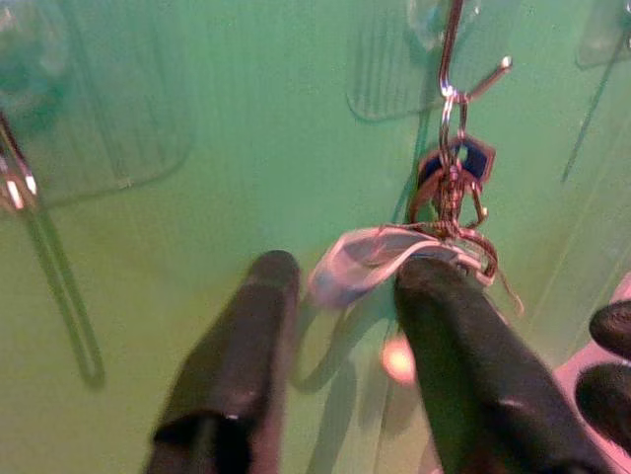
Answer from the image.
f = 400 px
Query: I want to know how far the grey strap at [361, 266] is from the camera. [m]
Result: 0.106
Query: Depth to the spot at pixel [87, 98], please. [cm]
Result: 6.7
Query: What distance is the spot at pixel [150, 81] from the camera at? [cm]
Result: 7.1
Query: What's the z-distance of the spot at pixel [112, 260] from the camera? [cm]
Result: 8.4
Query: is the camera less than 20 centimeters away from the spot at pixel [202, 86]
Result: Yes.
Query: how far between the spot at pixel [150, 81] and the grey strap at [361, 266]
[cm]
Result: 6.5
